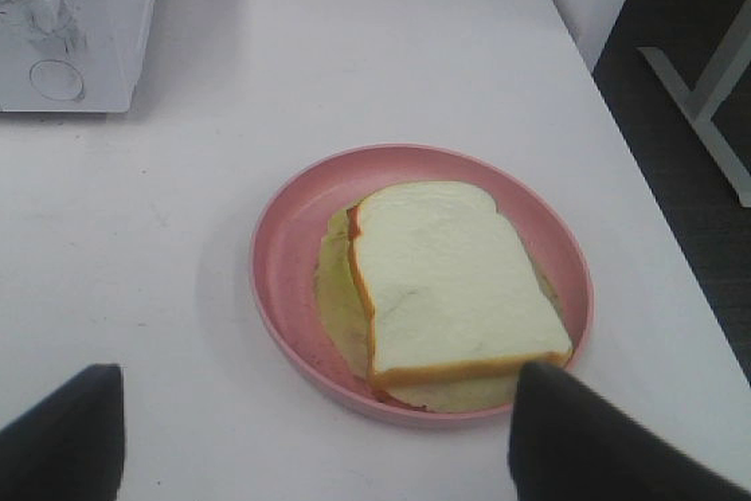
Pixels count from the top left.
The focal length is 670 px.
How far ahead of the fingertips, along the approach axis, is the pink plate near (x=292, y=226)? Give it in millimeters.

around 323 mm

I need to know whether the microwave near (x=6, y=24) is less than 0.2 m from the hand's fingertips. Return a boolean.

false

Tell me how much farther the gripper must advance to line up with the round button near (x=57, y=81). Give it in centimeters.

around 39.2 cm

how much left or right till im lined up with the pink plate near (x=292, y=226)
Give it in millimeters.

13 mm left

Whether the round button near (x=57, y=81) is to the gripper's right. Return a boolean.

false

